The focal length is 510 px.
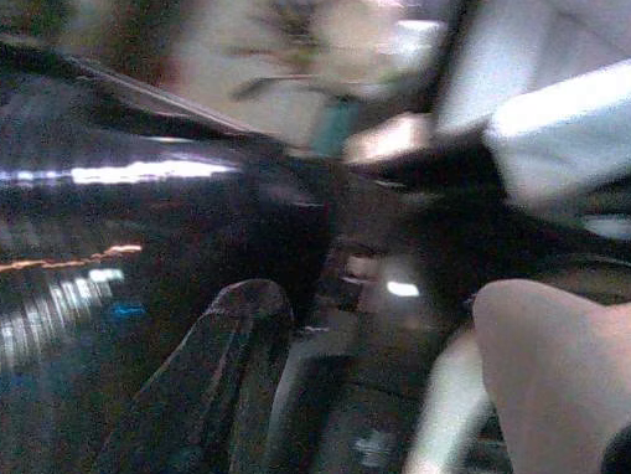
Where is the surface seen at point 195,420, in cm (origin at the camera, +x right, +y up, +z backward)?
(-1.5, -2.3, -6.2)

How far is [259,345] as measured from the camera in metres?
0.075

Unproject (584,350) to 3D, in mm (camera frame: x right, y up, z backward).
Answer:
(35, -15, -62)

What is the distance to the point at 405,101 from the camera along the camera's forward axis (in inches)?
32.07

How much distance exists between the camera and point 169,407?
2.56 inches

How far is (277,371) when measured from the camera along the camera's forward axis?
0.270 ft

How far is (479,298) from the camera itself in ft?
0.346

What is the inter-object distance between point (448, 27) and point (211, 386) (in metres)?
0.828

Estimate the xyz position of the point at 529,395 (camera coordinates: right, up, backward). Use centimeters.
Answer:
(3.3, -2.4, -7.4)

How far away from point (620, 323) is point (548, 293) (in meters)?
0.023

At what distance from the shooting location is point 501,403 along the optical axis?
0.292ft

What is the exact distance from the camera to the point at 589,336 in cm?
6.3

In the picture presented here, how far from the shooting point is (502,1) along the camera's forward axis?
820mm

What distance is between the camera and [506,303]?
0.300 ft
